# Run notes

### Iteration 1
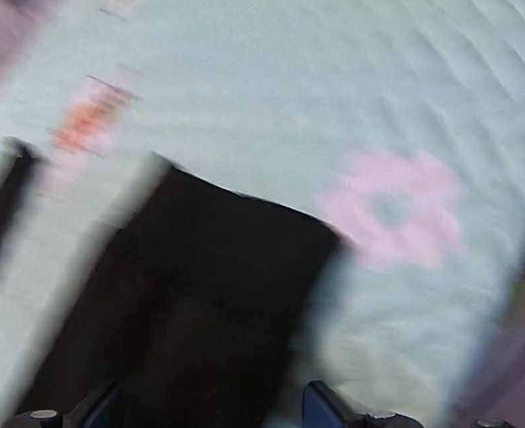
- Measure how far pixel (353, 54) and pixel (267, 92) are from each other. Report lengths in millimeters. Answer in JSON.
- {"result_mm": 52}
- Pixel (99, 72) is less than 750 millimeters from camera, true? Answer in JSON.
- {"result": true}
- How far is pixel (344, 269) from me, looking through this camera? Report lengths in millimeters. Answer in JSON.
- {"result_mm": 172}
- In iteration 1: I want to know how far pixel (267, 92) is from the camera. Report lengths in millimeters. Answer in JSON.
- {"result_mm": 262}

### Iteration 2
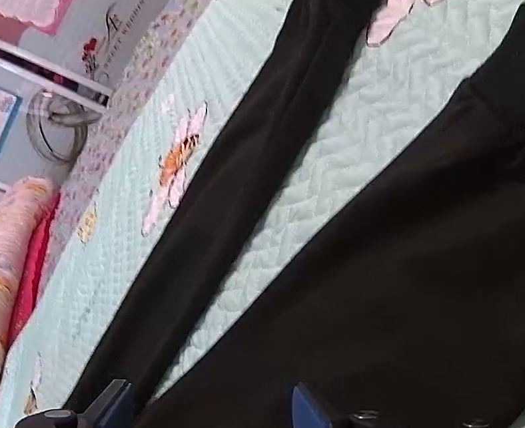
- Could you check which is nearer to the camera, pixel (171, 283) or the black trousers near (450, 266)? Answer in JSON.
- {"result": "black trousers near (450, 266)"}
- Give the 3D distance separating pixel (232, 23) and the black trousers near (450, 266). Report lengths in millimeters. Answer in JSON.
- {"result_mm": 565}
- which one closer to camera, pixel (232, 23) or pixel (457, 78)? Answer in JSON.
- {"result": "pixel (457, 78)"}
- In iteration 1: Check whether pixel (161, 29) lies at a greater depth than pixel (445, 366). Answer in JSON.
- {"result": true}
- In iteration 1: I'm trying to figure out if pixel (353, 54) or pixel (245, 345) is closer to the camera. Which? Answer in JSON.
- {"result": "pixel (245, 345)"}

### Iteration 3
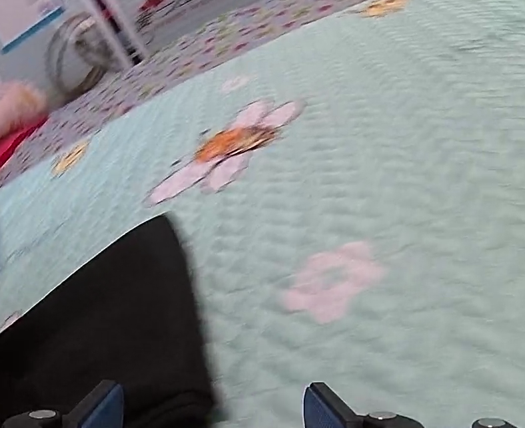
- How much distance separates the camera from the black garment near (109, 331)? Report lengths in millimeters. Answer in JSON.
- {"result_mm": 249}
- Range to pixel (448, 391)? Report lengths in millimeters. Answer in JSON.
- {"result_mm": 165}
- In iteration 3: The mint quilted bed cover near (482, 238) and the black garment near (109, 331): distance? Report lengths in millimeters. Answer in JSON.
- {"result_mm": 195}
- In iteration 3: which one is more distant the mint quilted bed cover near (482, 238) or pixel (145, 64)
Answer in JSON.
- {"result": "pixel (145, 64)"}
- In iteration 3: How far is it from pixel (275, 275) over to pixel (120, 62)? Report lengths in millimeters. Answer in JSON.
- {"result_mm": 2318}
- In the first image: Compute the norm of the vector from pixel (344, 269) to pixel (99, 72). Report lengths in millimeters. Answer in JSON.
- {"result_mm": 392}
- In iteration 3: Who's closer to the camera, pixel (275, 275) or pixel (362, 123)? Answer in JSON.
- {"result": "pixel (275, 275)"}
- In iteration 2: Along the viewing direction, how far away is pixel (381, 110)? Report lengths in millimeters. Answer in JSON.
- {"result_mm": 293}
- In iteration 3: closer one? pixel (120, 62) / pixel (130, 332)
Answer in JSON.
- {"result": "pixel (130, 332)"}
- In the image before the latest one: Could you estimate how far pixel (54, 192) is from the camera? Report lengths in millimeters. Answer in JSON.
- {"result_mm": 1813}
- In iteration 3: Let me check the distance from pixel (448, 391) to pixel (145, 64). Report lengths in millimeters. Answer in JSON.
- {"result_mm": 1352}
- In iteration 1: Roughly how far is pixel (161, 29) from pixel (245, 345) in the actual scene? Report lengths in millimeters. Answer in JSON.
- {"result_mm": 349}
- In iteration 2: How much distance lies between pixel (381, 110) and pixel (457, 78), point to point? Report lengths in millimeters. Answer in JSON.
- {"result_mm": 58}
